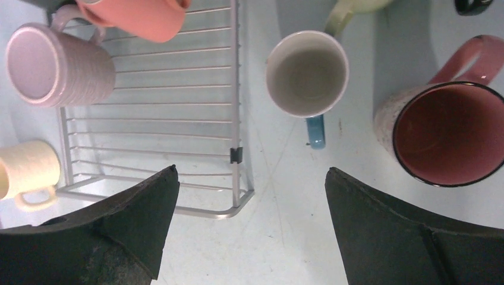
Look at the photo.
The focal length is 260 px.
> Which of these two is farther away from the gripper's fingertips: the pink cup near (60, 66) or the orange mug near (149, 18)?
The pink cup
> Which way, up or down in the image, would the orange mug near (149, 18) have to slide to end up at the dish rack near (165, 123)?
Down
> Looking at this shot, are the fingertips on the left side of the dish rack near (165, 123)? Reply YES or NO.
NO
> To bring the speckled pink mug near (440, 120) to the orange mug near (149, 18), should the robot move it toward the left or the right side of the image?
Left
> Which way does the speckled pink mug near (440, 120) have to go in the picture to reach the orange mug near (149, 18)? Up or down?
Up
